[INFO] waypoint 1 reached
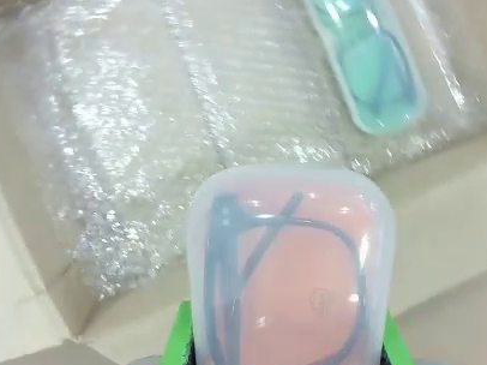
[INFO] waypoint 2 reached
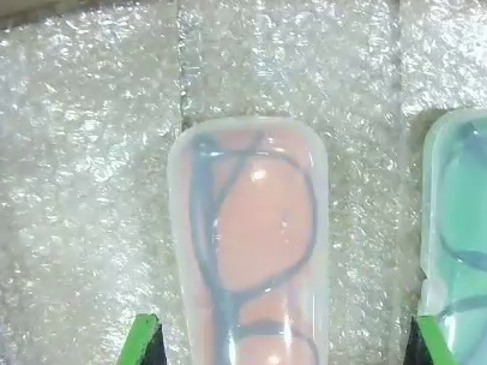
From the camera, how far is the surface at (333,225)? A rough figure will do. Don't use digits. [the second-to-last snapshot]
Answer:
Twelve centimetres.
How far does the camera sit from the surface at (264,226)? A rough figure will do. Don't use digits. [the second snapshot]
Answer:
Nineteen centimetres.
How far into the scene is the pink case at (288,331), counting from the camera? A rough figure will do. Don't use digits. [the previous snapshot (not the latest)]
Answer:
Twelve centimetres.
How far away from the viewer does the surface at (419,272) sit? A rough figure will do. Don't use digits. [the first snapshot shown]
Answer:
Thirty centimetres.
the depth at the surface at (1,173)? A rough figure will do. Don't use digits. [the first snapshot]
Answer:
Twenty-four centimetres.
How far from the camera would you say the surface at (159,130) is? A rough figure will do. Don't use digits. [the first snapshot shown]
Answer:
Thirty-three centimetres.
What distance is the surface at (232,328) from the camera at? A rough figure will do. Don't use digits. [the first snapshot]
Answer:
Twelve centimetres.
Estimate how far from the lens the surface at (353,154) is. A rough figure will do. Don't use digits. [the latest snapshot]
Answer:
Eighteen centimetres.
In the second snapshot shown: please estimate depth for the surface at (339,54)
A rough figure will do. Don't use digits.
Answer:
Seventeen centimetres.
